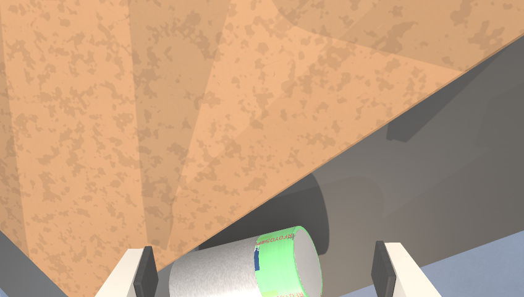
### Fingertips: closer than 2 centimeters to the battery?
no

### Work out how the tool tip must move in its own frame to touch the spot at pixel (120,161). Give it in centimeters. Digits only. Count left and down and forward as positive.
4.8, -3.1, 1.5

### Relative to the gripper, where exactly is the spot at pixel (470,97): left/right, above/below, ahead/behind (centimeters)? Digits only. Positive means left and down and forward.
-7.6, -4.4, 3.7

### Gripper-to-spot at pixel (46,216) alignment offset, please. Give it in centimeters. Digits only. Count left and down as positive.
8.2, -0.3

### how far till the fingertips are even with the spot at pixel (46,216)
Give it in centimeters. Digits only.
2.0

